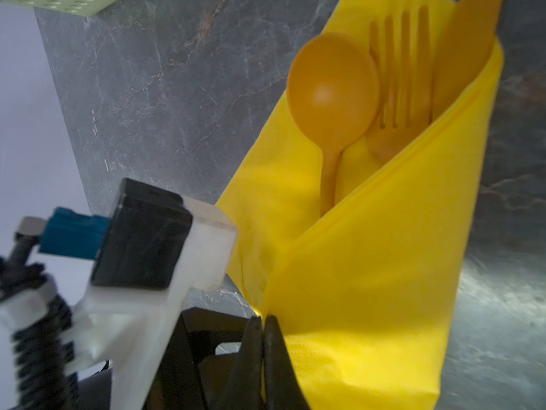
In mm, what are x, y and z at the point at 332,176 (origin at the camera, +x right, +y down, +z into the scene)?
(29, -13, 114)

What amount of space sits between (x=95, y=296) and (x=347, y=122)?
108 mm

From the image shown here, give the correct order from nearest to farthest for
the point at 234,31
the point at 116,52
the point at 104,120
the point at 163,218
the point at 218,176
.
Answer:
the point at 163,218 → the point at 234,31 → the point at 218,176 → the point at 116,52 → the point at 104,120

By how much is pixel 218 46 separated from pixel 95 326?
15.3cm

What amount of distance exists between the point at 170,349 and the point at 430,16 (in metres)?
0.172

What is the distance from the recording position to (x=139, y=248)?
7.5 centimetres

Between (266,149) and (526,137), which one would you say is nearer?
(526,137)

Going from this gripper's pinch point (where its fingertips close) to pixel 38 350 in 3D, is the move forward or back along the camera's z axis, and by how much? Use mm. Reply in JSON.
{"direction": "back", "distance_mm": 35}

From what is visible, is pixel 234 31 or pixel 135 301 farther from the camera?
pixel 234 31

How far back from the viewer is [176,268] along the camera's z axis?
84 mm

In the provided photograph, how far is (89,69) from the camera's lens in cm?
27.1

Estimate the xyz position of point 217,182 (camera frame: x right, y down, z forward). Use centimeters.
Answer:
(-4.5, -1.7, 18.1)

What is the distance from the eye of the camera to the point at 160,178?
0.771 ft

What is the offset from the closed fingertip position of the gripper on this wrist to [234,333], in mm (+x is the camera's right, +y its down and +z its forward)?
(-18, 25, 44)

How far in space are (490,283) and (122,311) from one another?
0.457 ft

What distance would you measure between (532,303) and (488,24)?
0.094 m

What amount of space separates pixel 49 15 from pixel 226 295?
44.0 cm

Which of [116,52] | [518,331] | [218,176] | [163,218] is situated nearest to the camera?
[163,218]

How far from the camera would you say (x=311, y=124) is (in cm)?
10.0

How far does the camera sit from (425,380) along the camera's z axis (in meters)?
0.121

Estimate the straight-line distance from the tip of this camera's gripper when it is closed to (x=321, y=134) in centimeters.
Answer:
8.1

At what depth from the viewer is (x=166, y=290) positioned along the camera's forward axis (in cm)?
8.4

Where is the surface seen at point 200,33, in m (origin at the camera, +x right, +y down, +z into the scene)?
(-0.049, -0.108, 0.149)

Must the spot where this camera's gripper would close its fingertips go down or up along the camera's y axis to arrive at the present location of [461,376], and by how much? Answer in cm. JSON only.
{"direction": "down", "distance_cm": 2.8}

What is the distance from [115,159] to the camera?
0.297 meters

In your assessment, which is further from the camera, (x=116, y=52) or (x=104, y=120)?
(x=104, y=120)

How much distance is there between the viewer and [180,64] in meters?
0.169
